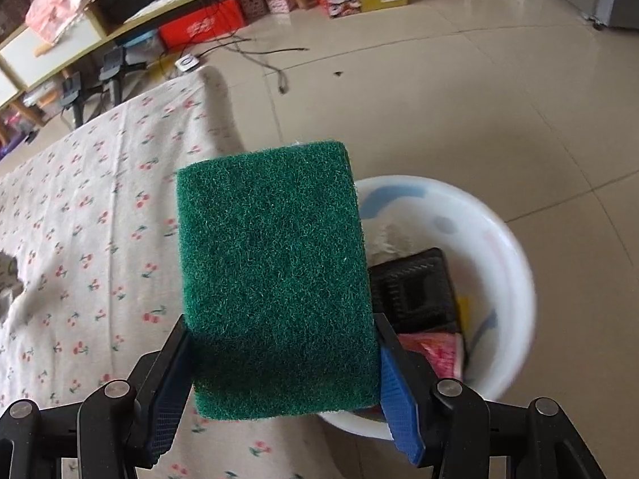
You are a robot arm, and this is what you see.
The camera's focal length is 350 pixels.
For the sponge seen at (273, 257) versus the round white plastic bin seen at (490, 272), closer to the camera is the sponge.
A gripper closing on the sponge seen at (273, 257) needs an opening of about 2.2 in.
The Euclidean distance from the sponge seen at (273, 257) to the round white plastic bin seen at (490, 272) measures 8.6 in.
